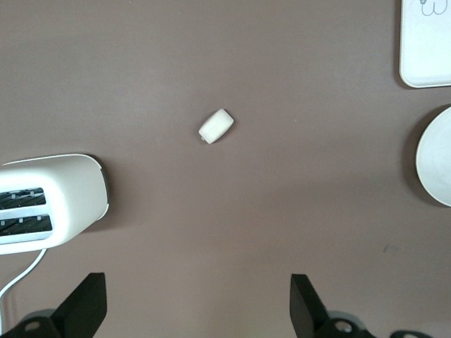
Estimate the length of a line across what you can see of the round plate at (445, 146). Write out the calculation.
Real span: about 17.3 cm
Edge pixels: (444, 111), (444, 204)
Span in pixels = 204 - 111 = 93 px
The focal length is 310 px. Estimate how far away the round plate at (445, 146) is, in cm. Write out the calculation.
Depth = focal length * real span / span in pixels = 310 * 17.3 / 93 = 57.7 cm
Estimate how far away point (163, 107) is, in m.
0.59
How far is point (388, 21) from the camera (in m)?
0.55
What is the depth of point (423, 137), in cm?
57.1
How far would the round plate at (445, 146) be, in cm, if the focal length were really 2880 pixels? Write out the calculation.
Depth = focal length * real span / span in pixels = 2880 * 17.3 / 93 = 535.7 cm
